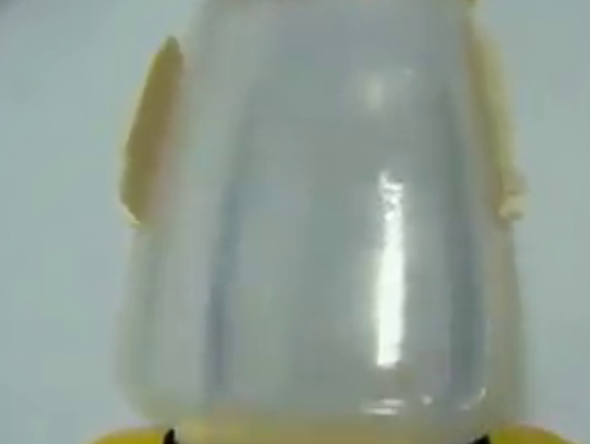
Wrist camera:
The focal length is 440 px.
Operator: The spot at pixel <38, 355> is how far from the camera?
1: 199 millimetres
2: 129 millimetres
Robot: 1
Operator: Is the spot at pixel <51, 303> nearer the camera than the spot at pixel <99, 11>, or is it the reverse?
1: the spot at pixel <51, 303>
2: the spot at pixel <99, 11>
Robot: 1
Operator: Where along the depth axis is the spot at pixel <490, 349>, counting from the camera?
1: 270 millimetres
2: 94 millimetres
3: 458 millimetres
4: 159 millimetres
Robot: 4
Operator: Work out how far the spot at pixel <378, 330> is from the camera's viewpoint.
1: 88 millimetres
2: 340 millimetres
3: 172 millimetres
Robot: 3
